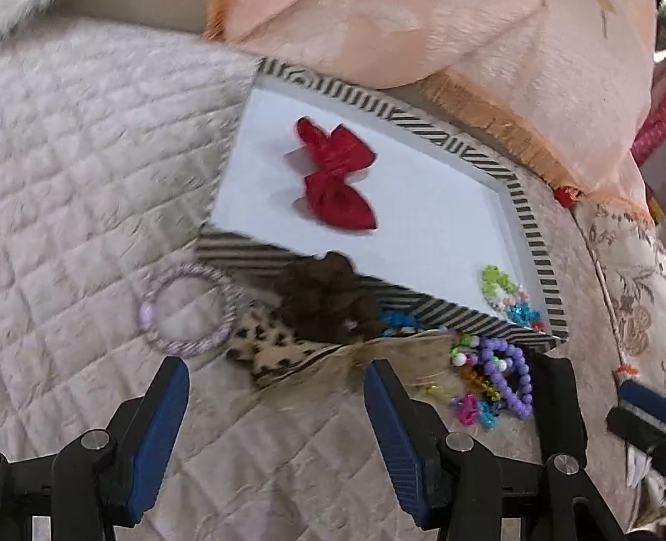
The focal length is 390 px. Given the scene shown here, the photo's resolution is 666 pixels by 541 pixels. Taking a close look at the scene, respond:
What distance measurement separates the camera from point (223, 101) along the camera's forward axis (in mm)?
325

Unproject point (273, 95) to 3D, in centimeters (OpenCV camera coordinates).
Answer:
(-5.5, -17.7, 35.8)

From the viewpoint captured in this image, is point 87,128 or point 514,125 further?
point 514,125

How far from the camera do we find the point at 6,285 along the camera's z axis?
0.526 ft

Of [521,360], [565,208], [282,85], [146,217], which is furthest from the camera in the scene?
[565,208]

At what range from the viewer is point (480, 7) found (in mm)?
368

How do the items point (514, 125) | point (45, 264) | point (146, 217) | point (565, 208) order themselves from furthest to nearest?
point (565, 208) → point (514, 125) → point (146, 217) → point (45, 264)

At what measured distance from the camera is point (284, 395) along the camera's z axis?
0.207 m

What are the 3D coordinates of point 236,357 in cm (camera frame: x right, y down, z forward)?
(-5.3, 4.8, 20.5)

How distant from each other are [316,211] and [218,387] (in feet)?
0.481

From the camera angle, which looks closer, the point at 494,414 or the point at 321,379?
the point at 321,379

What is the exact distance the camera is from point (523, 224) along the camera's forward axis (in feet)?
1.340

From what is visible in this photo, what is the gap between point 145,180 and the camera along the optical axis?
0.244 metres

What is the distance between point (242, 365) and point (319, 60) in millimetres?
373

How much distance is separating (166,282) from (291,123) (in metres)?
0.205

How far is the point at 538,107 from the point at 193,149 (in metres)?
0.494

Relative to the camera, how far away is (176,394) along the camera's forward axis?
9.7 cm

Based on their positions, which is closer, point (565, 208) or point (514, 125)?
point (514, 125)

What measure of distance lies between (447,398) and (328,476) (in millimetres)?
107

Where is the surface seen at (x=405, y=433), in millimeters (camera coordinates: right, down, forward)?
(18, 38, 84)

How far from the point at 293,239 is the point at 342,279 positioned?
0.239 ft

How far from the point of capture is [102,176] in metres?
0.230

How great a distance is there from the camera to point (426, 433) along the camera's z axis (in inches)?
3.29
